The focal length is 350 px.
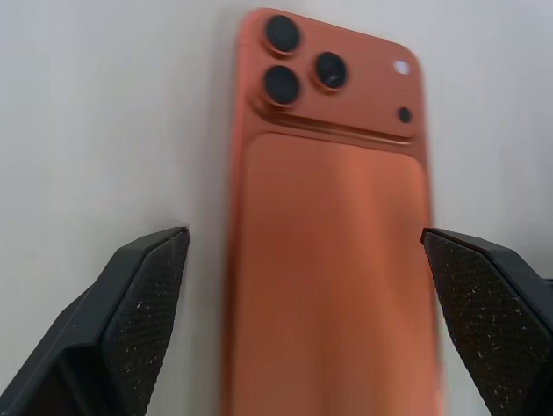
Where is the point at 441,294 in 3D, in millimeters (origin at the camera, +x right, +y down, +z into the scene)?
(44, 23, 92)

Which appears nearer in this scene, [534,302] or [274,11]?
[534,302]

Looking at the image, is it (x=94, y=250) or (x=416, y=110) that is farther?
(x=416, y=110)

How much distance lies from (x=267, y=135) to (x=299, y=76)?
2.3cm

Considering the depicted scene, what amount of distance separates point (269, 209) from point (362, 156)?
4.0 cm

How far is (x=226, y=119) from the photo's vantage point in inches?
4.31

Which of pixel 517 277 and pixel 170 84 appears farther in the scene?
pixel 170 84

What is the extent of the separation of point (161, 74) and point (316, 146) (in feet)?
0.172

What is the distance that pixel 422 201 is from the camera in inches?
4.90

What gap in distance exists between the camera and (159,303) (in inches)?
2.99

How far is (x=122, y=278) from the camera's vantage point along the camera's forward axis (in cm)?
6.6

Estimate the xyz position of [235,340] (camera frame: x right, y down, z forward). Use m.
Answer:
(-0.011, 0.035, 0.092)

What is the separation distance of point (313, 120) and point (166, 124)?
1.79 inches

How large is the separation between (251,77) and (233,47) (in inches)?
0.67

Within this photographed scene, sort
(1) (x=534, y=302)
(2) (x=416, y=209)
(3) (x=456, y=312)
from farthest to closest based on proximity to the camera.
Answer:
(2) (x=416, y=209), (3) (x=456, y=312), (1) (x=534, y=302)

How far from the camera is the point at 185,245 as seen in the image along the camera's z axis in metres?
0.094

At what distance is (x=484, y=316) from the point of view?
72 mm

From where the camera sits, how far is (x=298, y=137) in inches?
4.24

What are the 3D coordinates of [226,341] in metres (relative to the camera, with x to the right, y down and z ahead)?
(-0.014, 0.036, 0.094)

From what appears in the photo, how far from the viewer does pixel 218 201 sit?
104mm

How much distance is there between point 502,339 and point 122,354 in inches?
2.81

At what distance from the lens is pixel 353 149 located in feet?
0.380

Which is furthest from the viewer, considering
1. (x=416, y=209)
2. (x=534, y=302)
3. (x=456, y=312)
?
(x=416, y=209)
